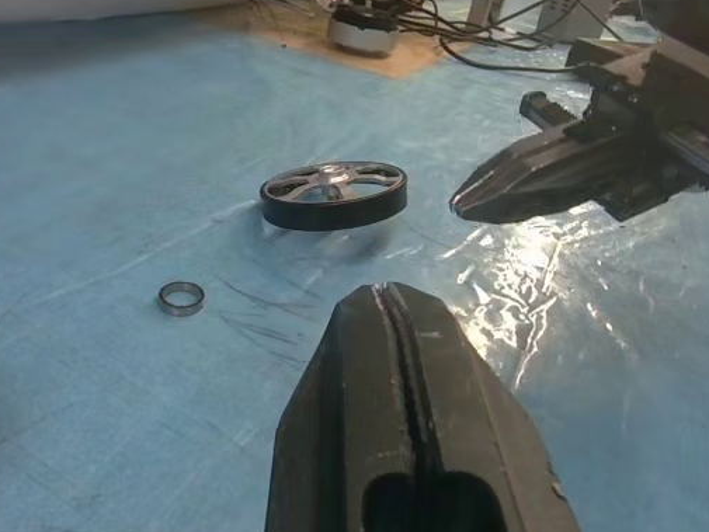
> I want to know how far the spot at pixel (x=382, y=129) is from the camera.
458 mm
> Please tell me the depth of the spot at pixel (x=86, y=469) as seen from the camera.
167 mm
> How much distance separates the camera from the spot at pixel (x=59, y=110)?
395 mm
